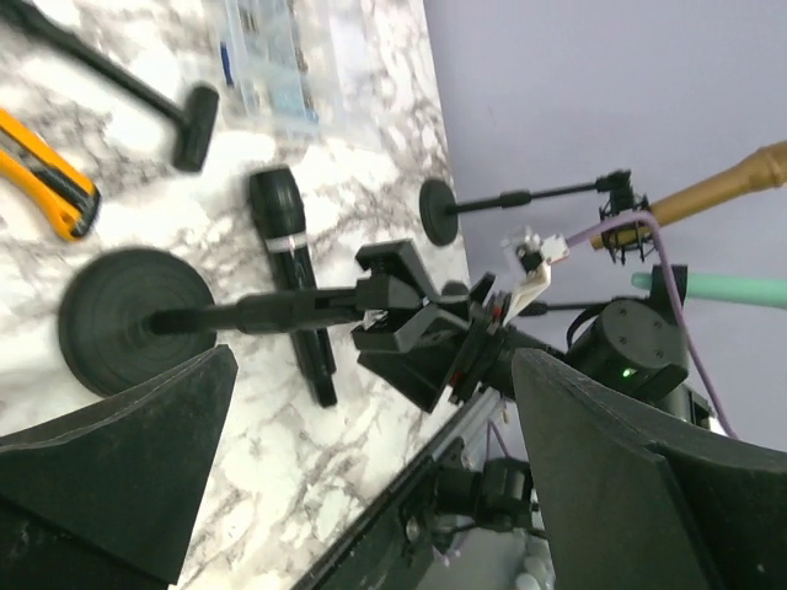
[request] For a person standing where the camera is and facing the same way, which hand, left or right, is nearer to the microphone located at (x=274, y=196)? Answer in JSON.
[reply] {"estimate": "left"}
[request] Reading the photo right to left like a line of Arabic text, do you come to the microphone after or before the photo's centre? Answer in JSON.
[reply] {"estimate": "after"}
